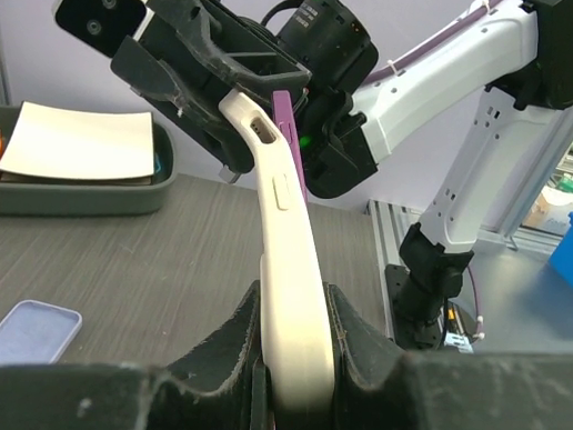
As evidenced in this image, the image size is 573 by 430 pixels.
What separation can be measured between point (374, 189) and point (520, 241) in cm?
33.0

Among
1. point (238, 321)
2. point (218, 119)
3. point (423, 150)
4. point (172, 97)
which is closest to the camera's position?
point (238, 321)

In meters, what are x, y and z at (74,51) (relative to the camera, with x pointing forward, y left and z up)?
(0.791, 0.369, 0.285)

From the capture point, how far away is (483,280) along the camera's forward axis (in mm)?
748

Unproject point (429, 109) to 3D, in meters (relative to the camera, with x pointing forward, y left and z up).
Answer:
(0.387, -0.128, 0.094)

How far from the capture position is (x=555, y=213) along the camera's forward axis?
2.992 ft

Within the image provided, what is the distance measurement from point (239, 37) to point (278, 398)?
0.716ft

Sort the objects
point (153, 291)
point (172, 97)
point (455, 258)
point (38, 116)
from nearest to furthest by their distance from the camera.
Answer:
1. point (172, 97)
2. point (455, 258)
3. point (153, 291)
4. point (38, 116)

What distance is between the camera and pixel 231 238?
706 mm

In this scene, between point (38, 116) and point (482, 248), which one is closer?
point (38, 116)

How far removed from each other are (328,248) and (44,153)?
46.8 cm

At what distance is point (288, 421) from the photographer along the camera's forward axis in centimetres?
7.5

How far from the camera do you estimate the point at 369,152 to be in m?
0.374

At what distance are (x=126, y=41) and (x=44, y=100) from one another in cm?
69.7

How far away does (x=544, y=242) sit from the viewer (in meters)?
0.905

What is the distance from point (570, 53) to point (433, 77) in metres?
0.134

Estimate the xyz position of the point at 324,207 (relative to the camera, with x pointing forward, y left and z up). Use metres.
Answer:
(0.844, -0.075, 0.014)

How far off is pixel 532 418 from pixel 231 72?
16.7cm

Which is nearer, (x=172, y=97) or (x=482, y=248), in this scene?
(x=172, y=97)

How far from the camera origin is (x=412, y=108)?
0.379 m

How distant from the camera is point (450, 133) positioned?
2.664 feet

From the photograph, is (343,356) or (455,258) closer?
(343,356)

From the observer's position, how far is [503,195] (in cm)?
85.0
